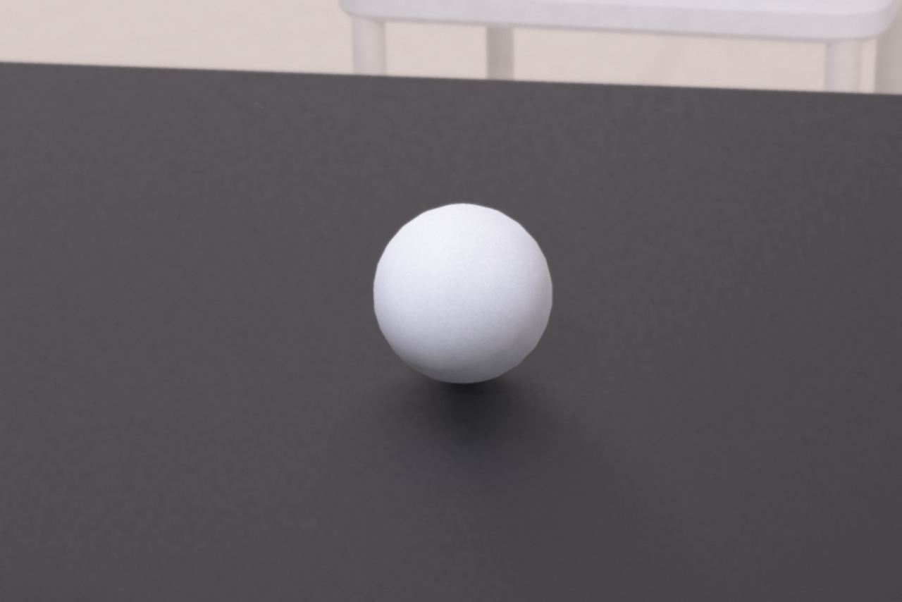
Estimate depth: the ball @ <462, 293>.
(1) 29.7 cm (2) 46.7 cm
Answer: (2)
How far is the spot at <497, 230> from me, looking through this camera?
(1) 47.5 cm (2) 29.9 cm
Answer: (1)
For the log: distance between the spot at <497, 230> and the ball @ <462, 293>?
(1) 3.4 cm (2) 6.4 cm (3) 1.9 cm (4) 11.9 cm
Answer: (3)
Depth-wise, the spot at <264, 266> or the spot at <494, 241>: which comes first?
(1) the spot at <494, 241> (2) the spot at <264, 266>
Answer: (1)
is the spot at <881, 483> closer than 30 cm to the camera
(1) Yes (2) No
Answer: (2)
